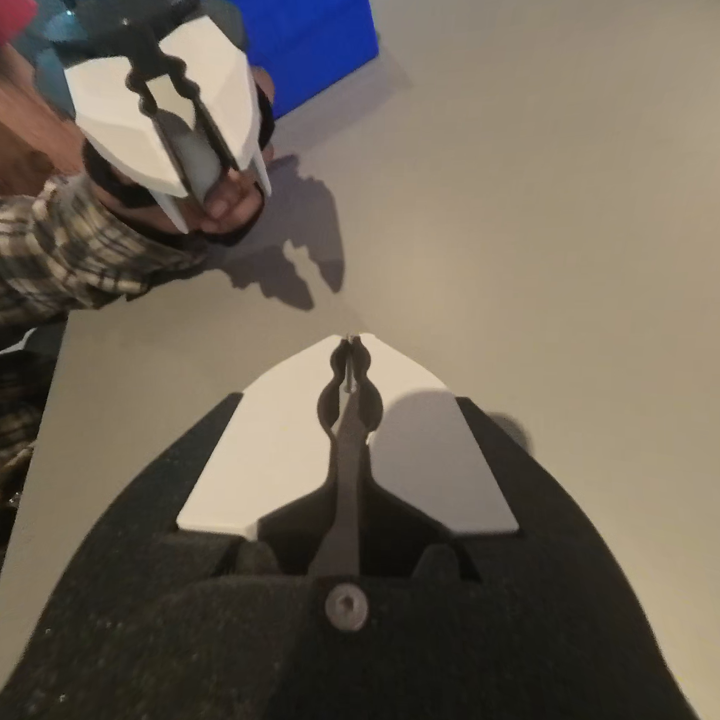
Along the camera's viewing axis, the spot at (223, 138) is 12 cm out.
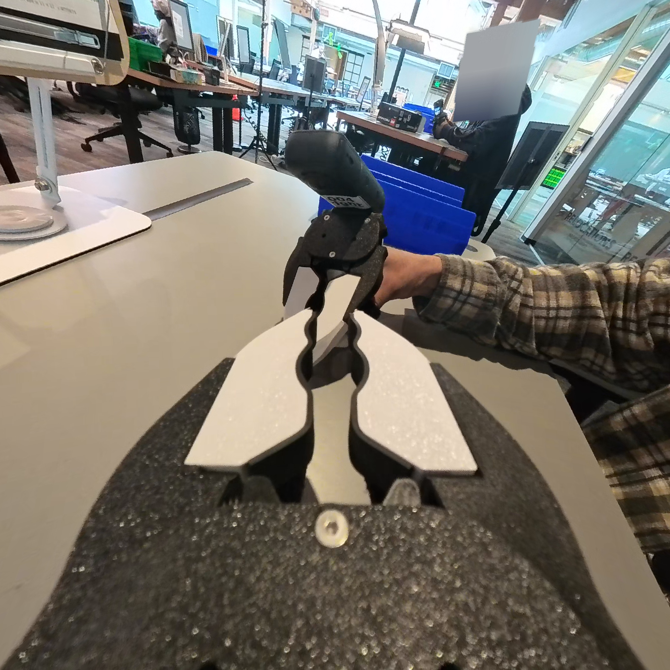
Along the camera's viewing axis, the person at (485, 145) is 156 cm out.
